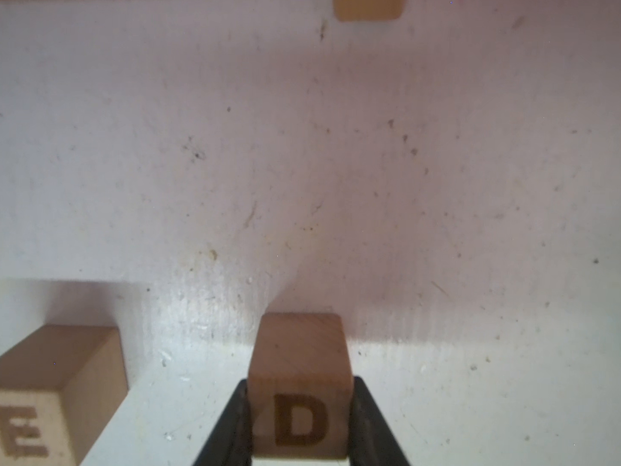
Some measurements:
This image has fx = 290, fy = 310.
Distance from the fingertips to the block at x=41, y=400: 8 cm.
